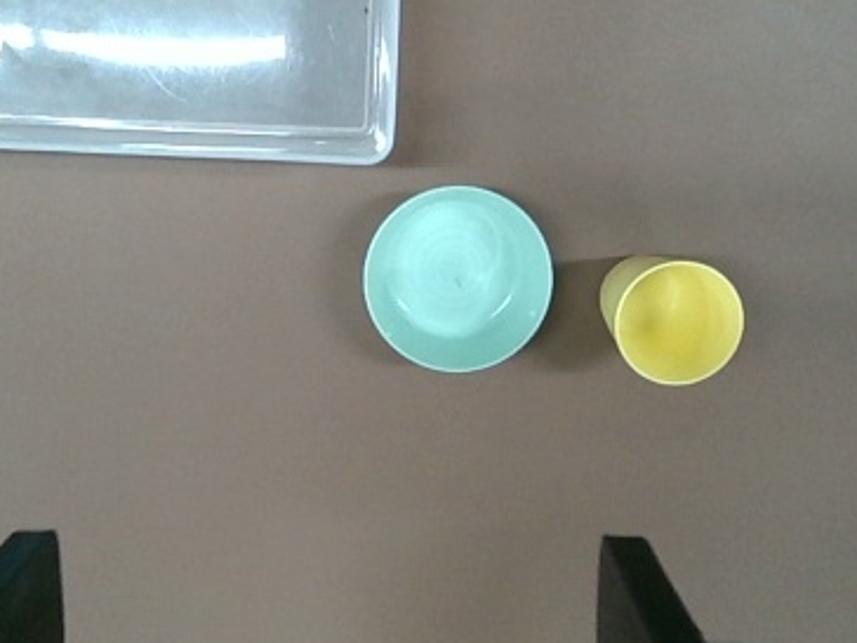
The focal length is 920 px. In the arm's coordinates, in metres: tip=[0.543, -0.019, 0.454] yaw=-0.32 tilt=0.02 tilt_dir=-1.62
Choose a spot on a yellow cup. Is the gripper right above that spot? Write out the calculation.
Yellow cup: pixel (674, 316)
Where the gripper would land: (367, 269)
Gap right in the picture ~ 0.191 m
Gap up in the picture ~ -0.028 m
Picture right, in the arm's axes = (cos(yaw), sin(yaw)) = (cos(-0.32), sin(-0.32)) = (0.949, -0.315)
Picture up, in the arm's axes = (-sin(yaw), cos(yaw)) = (0.315, 0.949)
Move = gap right * picture right + gap up * picture up = 0.191 * (0.949, -0.315) + (-0.028) * (0.315, 0.949) = (0.172, -0.087) m
Target = tip + move = (0.543, -0.019) + (0.172, -0.087) = (0.715, -0.106) m
Distance to move = sqrt(0.172**2 + (-0.087)**2) = 0.193 m
Lined up (within 0.02 m)? 0.193 >= 0.02, so no
